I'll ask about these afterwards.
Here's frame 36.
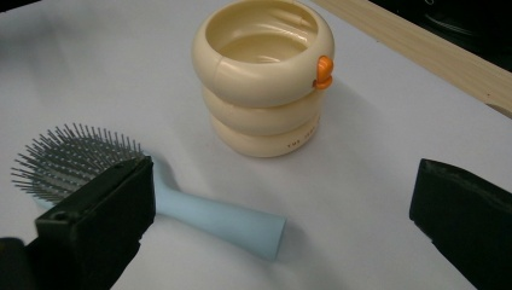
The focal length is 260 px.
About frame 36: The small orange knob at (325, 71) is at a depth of 170 mm.
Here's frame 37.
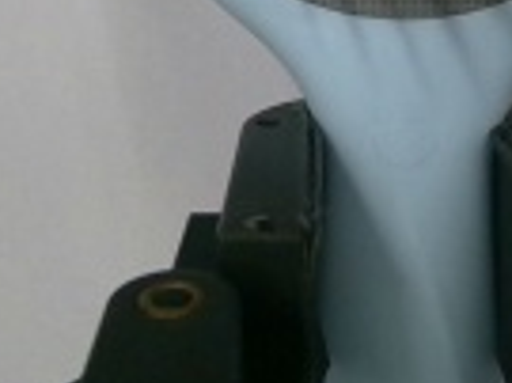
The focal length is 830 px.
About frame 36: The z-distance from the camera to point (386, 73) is 289 mm.
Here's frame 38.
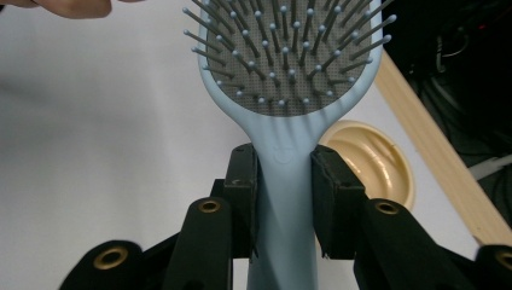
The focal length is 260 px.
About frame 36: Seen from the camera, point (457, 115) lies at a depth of 252 mm.
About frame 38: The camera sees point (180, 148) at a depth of 286 mm.
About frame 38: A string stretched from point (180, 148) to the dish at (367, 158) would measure 193 mm.
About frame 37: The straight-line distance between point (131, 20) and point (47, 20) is 16 mm.
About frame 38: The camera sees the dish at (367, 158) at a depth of 255 mm.
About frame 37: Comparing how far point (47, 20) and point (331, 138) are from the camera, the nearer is point (331, 138).
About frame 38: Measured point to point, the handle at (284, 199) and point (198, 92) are 263 mm apart.
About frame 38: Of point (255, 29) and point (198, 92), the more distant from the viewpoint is point (198, 92).
